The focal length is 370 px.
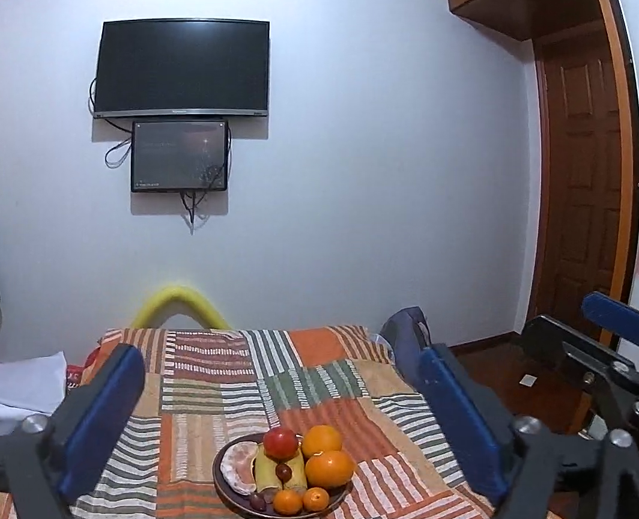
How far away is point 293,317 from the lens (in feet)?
5.569

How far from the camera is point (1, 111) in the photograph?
105.9 cm

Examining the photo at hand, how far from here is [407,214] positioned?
1.793 m

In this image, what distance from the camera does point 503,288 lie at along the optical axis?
2.158 meters

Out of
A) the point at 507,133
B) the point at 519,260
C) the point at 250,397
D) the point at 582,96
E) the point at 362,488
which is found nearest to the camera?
the point at 362,488

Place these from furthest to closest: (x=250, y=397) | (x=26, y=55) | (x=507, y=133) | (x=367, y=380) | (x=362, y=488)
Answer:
(x=507, y=133), (x=26, y=55), (x=367, y=380), (x=250, y=397), (x=362, y=488)

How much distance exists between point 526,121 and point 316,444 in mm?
2317

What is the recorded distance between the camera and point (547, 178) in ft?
6.333

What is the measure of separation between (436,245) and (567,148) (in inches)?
40.82

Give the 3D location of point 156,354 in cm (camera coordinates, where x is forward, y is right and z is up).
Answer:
(72.2, -34.6, -20.9)

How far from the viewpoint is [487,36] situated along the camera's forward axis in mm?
1794

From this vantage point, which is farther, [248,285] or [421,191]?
[421,191]

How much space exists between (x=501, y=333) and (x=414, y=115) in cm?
151.7

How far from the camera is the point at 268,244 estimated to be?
158.9 centimetres

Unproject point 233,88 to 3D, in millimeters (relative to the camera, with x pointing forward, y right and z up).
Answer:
(1342, -335, 689)

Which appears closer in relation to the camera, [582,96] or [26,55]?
[26,55]

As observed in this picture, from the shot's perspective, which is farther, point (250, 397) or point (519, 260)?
point (519, 260)

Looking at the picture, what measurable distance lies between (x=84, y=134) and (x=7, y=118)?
16.35 inches

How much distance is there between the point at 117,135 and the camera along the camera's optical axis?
1285 mm

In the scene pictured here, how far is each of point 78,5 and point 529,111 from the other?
258.7 centimetres

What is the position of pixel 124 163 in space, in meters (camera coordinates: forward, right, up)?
(1.318, -0.790, 0.390)

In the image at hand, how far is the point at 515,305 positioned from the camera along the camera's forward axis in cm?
223.7

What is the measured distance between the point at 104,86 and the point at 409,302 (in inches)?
69.51
